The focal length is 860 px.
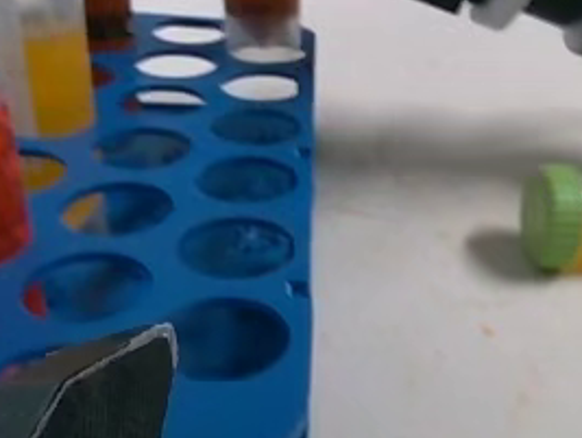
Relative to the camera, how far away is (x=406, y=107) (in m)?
0.41

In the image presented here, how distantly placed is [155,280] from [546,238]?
0.14 meters

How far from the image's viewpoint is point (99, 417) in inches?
3.17

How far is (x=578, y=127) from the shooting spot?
0.40 metres

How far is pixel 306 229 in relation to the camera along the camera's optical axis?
8.88 inches

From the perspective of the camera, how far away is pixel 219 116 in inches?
11.25

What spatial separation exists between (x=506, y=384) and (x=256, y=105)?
0.12m

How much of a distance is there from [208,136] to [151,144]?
19mm

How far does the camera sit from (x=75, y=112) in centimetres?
27.0

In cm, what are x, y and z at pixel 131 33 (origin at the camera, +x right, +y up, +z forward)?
(-6.0, 7.0, 34.4)

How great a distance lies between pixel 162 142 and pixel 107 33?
78 mm

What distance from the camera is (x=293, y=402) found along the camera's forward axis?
0.551ft

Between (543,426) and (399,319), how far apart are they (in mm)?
60

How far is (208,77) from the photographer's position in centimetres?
31.1

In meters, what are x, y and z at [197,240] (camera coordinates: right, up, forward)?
(-0.023, -0.006, 0.225)

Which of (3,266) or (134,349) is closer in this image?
(134,349)

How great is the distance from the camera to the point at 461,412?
230 mm

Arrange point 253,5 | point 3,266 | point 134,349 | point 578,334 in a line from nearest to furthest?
point 134,349, point 3,266, point 578,334, point 253,5

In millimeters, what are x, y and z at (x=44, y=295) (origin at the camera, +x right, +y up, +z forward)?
(-57, -18, 209)

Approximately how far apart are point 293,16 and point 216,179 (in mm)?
99

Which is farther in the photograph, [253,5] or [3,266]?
[253,5]

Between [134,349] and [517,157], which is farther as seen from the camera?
[517,157]

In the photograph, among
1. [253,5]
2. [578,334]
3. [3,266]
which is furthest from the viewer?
[253,5]
